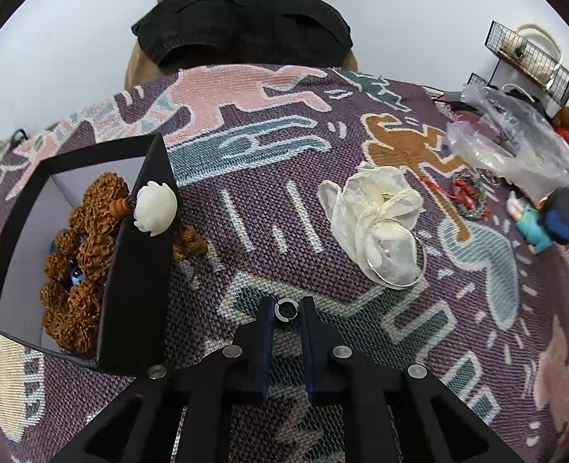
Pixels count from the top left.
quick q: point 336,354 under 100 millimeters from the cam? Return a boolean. True
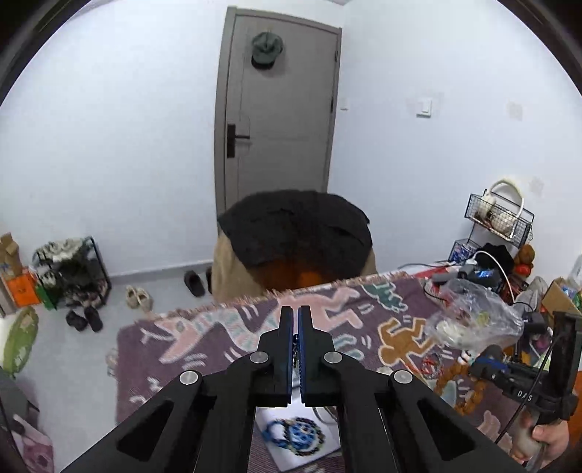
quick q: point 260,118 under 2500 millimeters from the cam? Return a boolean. True
